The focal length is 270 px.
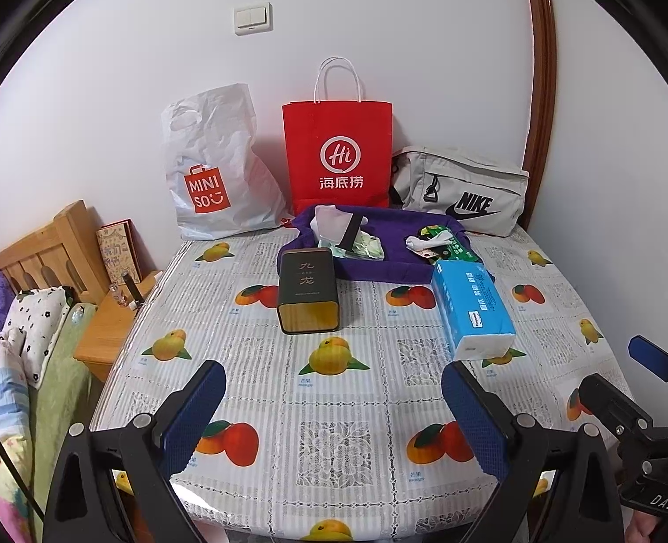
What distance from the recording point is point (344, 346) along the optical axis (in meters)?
0.357

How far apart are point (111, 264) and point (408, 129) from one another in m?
1.028

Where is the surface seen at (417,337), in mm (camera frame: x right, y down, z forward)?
(120, 94, 366)

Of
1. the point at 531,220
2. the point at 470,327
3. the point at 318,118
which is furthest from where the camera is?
the point at 531,220

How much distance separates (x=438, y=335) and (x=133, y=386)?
0.458 m

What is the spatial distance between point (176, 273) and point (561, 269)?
1.010 meters

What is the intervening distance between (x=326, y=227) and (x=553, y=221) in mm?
702

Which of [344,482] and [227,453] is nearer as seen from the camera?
[344,482]

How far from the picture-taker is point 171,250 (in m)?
0.776

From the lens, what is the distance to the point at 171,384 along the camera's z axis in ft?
0.967

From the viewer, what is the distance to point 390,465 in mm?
226

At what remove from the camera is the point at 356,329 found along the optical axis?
1.246ft

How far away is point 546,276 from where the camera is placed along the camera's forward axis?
47.2cm

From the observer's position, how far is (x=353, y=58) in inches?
19.76

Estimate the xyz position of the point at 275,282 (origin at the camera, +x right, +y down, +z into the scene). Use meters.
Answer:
(-0.101, 0.019, 0.461)

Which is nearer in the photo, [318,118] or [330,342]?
[330,342]

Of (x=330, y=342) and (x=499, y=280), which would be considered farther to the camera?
(x=499, y=280)

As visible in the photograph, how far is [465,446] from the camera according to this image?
0.765 feet

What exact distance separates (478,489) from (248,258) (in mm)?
534

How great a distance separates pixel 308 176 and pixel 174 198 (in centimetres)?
30.9

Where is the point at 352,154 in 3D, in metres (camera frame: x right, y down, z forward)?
(0.041, -0.254, 0.546)

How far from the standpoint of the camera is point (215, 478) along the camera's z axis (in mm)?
207

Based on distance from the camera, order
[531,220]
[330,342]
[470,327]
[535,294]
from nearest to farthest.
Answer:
[470,327] < [330,342] < [535,294] < [531,220]
